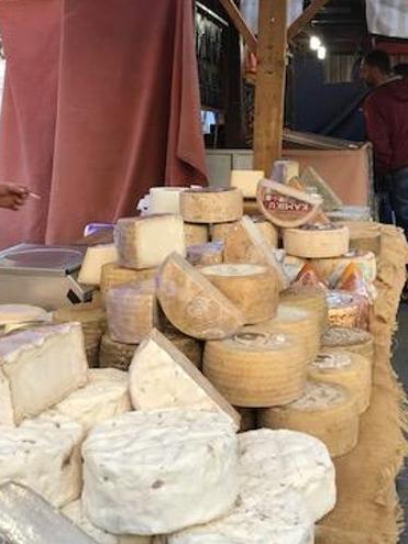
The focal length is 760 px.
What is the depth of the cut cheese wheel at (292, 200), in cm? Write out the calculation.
Edge pixels: (256, 190), (320, 212)
Actual size ≈ 22.4 cm
Size in the image = sqrt((320 - 256)^2 + (212 - 190)^2) = 68 px
Distance from the camera = focal length * actual size / size in the image = 760 * 22.4 / 68 = 250.4 cm
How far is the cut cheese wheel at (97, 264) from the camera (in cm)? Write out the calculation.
Edge pixels: (97, 244), (97, 285)
Actual size ≈ 10.9 cm
Size in the image = 285 - 244 = 41 px
Distance from the camera = focal length * actual size / size in the image = 760 * 10.9 / 41 = 202.0 cm
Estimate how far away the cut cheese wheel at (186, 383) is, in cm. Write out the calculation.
Edge pixels: (145, 336), (237, 428)
Actual size ≈ 21.9 cm
Size in the image = sqrt((237 - 145)^2 + (428 - 336)^2) = 130 px
Distance from the camera = focal length * actual size / size in the image = 760 * 21.9 / 130 = 128.0 cm
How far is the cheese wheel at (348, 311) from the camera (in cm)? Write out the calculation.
Edge pixels: (327, 309), (369, 309)
Actual size ≈ 11.4 cm
Size in the image = 369 - 327 = 42 px
Distance from the camera = focal length * actual size / size in the image = 760 * 11.4 / 42 = 206.3 cm
